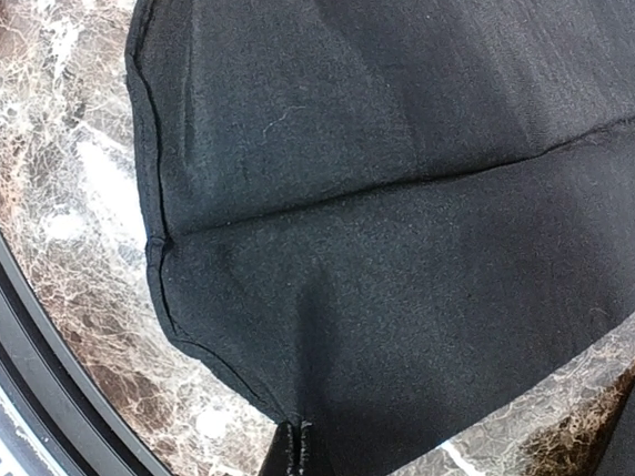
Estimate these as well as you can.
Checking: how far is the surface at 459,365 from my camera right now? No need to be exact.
14 centimeters
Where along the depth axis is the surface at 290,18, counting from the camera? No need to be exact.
14 centimeters
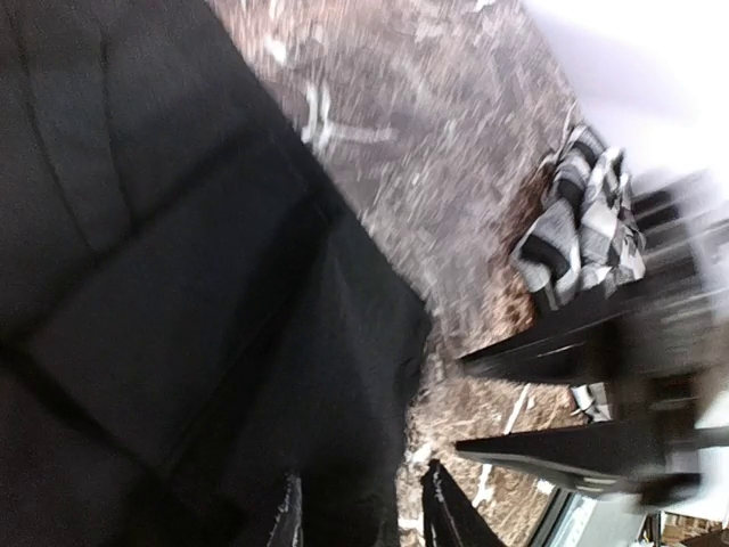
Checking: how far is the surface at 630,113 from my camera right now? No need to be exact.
41 centimeters
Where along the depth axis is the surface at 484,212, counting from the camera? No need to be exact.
24 centimeters
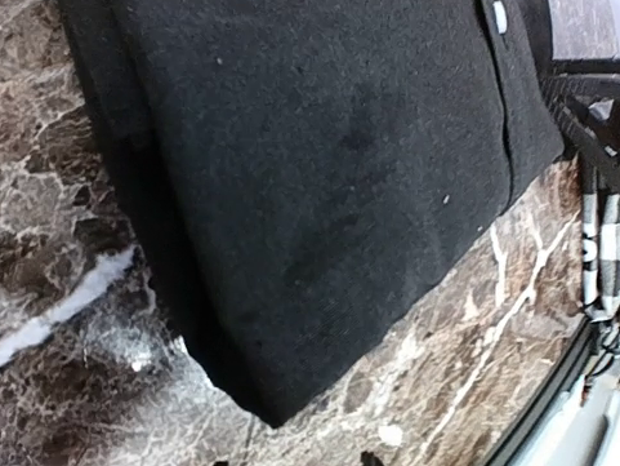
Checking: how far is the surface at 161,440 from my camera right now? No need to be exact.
11 centimeters
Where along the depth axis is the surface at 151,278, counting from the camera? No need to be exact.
11 centimeters
